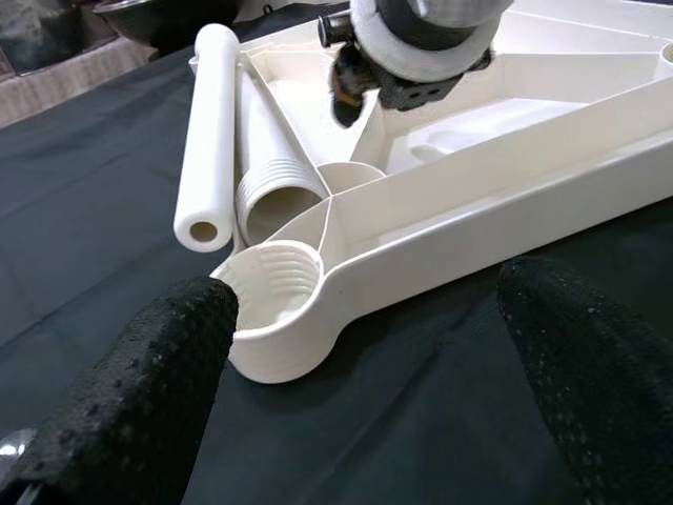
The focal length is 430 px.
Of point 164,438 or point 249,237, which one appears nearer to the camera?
point 164,438

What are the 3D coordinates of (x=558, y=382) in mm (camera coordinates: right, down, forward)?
(40, 25, 77)

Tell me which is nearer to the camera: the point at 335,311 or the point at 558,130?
the point at 335,311

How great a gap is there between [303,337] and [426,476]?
0.220 ft

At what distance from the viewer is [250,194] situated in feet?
0.69

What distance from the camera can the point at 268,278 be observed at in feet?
0.66

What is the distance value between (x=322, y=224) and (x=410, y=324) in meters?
0.07

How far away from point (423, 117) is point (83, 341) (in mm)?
273

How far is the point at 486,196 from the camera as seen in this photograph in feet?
0.79

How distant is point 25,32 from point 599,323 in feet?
3.98

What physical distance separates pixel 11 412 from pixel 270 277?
0.14m

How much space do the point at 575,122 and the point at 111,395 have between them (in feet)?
0.83

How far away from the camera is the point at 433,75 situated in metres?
0.19

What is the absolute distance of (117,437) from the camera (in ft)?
0.18

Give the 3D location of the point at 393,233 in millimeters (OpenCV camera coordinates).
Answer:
(28, -8, 230)

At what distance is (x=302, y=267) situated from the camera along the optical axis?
203mm

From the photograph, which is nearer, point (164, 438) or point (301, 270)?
point (164, 438)

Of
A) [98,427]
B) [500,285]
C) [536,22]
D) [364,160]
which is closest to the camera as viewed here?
[98,427]

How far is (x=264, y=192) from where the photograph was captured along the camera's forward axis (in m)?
0.21

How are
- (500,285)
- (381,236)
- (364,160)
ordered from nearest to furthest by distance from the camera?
(500,285)
(381,236)
(364,160)

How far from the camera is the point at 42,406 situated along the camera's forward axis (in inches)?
7.86

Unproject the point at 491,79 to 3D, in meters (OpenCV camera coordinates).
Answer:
(0.117, -0.131, 0.330)

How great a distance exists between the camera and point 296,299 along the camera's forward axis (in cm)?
21.3
